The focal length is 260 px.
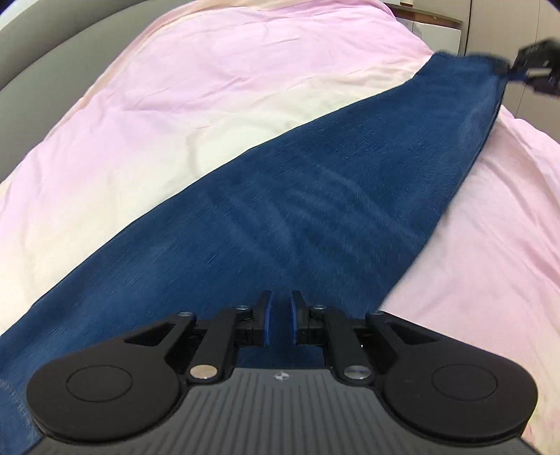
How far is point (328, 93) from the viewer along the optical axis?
32.1 cm

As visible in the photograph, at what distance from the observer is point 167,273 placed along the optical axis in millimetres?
176

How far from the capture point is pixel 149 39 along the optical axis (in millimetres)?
410

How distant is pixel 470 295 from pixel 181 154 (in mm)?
328

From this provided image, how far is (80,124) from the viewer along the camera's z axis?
355 mm

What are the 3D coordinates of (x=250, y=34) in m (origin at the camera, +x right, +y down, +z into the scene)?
(-0.058, -0.386, 0.395)

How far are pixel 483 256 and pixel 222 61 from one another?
1.519 feet

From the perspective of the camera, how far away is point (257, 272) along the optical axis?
0.173 metres

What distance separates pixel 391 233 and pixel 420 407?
157 mm

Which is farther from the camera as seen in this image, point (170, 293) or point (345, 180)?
point (345, 180)

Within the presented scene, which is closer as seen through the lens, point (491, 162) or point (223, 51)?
point (491, 162)

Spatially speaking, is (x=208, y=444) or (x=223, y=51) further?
(x=223, y=51)

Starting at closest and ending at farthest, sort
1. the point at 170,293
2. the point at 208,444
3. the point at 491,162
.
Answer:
the point at 208,444 → the point at 170,293 → the point at 491,162

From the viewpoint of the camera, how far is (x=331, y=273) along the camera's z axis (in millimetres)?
171

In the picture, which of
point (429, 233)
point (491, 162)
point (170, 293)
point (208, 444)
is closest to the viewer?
point (208, 444)

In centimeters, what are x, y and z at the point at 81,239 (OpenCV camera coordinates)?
(-21.0, 0.8, 21.6)

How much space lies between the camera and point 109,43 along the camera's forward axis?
434mm

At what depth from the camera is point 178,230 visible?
0.645 feet

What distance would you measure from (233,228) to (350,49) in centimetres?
43.0

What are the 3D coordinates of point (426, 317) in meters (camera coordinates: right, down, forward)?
(0.114, 0.066, 0.170)

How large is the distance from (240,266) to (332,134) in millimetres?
162

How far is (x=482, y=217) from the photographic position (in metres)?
0.218

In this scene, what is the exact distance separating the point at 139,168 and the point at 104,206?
0.062 metres
